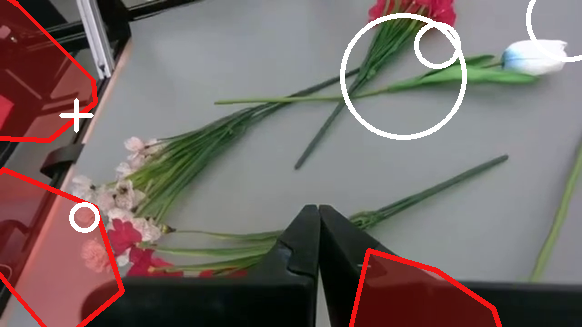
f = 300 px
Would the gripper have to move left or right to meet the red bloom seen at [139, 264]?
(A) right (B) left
(B) left

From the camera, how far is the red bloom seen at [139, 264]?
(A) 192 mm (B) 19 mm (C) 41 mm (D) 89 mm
(A) 192 mm

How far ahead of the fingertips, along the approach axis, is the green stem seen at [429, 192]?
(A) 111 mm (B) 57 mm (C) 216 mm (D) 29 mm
(A) 111 mm

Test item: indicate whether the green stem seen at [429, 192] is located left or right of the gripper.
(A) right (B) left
(A) right

